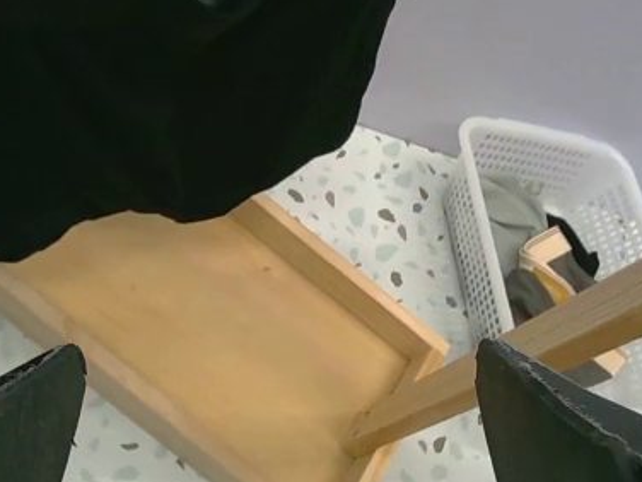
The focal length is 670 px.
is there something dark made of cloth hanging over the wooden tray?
yes, a piece of black fabric covers the upper left part of it.
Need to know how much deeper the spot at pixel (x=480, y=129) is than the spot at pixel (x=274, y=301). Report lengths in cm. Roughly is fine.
With the spot at pixel (x=274, y=301) set to zero depth, the spot at pixel (x=480, y=129) sits at 11 cm.
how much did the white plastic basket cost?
i can't tell what the basket cost from a photo.
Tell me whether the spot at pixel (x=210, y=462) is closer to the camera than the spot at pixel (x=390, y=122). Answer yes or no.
yes
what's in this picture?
a gripper's dark jaws are over a shallow wooden tray on a speckled white surface, with black fabric at the upper left, a wooden bar at the lower right, and a white perforated basket holding grey and black cloth items and some other things on the right.
